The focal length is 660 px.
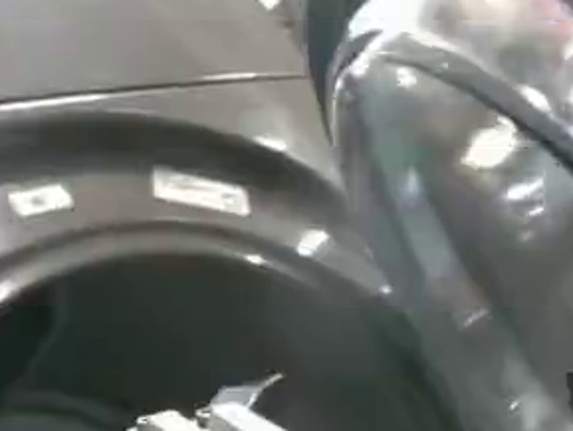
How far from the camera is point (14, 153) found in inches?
17.36

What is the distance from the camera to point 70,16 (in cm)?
52.8

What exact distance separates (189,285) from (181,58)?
0.675 feet

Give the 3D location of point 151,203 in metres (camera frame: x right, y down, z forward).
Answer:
(-0.091, -0.008, 0.480)

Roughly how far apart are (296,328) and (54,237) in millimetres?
188

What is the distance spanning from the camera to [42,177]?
1.467ft

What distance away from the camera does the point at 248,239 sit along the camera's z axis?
504 mm

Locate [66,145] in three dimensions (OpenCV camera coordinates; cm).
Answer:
(-14.2, -4.6, 46.2)

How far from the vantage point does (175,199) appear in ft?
1.614

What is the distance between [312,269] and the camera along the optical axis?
20.32 inches

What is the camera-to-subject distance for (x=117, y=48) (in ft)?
1.769

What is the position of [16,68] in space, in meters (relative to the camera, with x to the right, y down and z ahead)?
(-0.175, -0.097, 0.470)

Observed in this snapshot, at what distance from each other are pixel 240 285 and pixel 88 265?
111 millimetres

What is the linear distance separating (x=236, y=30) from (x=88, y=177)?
0.260m

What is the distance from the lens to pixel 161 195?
48.7 centimetres

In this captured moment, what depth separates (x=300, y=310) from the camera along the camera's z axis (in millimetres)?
514
